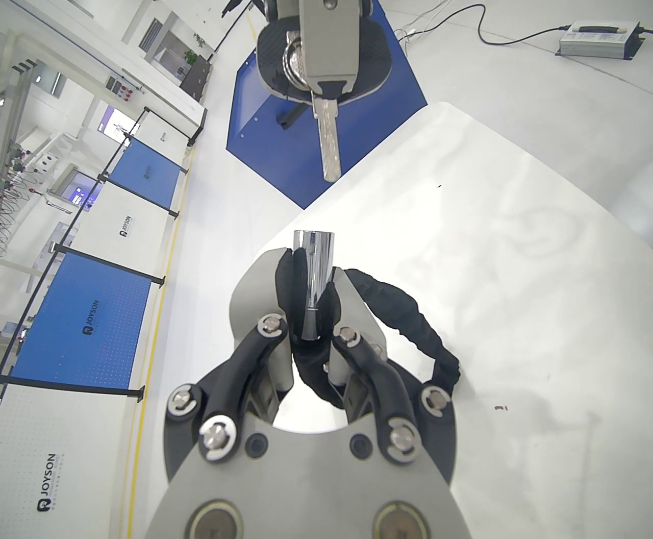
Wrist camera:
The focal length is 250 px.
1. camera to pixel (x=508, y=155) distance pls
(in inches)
13.4
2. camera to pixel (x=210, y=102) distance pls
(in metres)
6.233
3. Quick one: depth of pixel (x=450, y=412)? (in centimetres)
7.0
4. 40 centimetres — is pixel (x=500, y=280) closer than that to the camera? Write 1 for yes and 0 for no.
1
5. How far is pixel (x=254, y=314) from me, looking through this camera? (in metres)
0.091
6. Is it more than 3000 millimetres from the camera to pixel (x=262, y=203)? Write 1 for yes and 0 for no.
0
